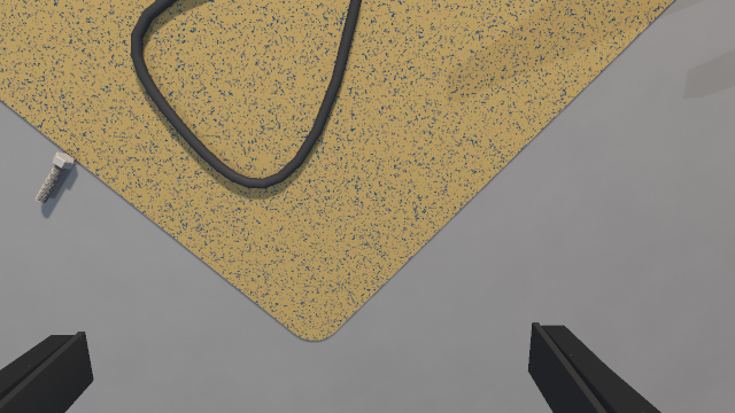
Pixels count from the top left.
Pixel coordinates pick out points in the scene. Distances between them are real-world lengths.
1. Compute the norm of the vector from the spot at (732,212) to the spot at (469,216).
It comes to 5.2 inches.
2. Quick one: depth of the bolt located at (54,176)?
Roughly 8.6 inches.
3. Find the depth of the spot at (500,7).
Depth: 8.2 inches.
